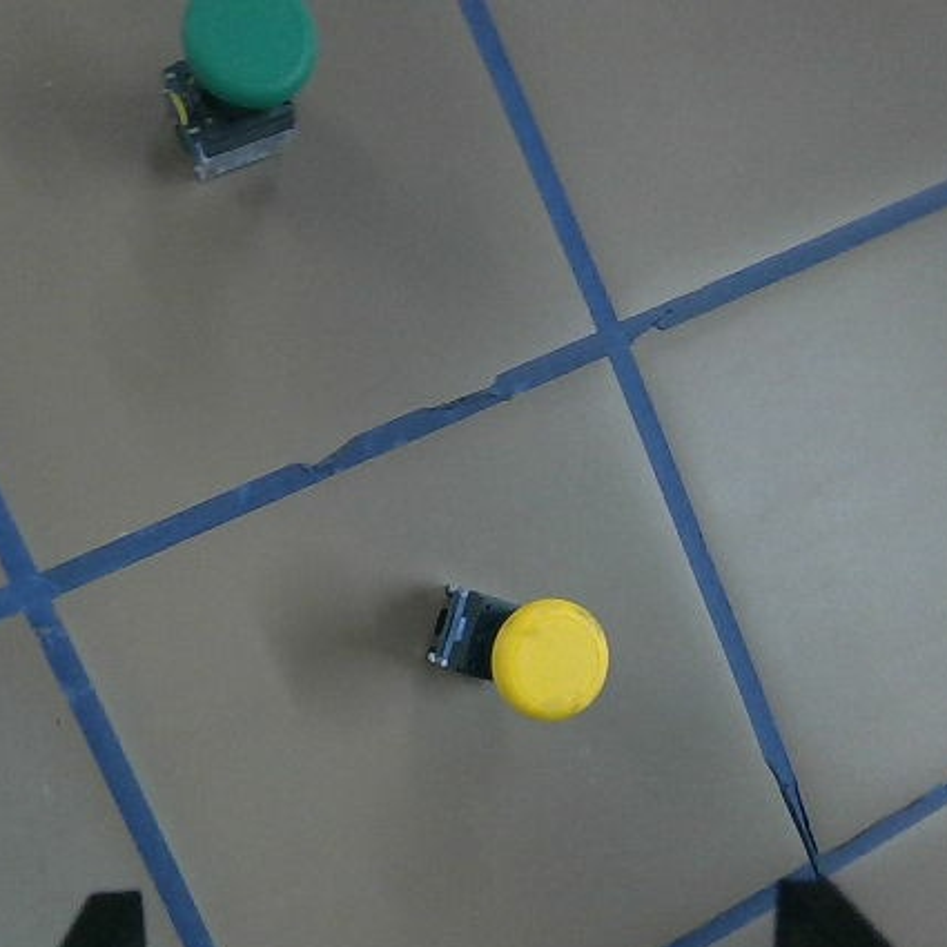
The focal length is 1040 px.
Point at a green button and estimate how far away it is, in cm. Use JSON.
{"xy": [250, 50], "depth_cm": 29.5}
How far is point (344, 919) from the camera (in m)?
0.389
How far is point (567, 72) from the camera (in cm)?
39.9
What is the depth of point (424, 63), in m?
0.386
